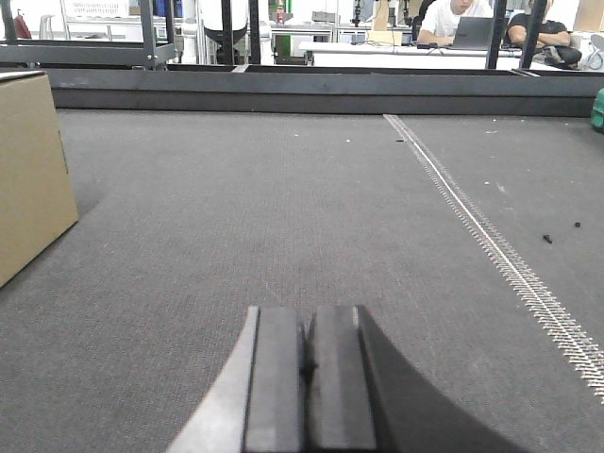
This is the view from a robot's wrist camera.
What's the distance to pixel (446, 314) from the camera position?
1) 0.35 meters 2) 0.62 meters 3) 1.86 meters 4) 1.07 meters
1)
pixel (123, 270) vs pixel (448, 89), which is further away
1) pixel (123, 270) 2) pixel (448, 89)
2)
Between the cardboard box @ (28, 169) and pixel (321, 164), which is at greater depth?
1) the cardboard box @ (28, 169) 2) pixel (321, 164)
2)
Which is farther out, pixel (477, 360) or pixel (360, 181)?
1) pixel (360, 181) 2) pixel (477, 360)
1)
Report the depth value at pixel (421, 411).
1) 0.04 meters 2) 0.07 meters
2)
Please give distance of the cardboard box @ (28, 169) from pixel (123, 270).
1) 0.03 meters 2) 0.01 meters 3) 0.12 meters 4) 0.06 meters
3)
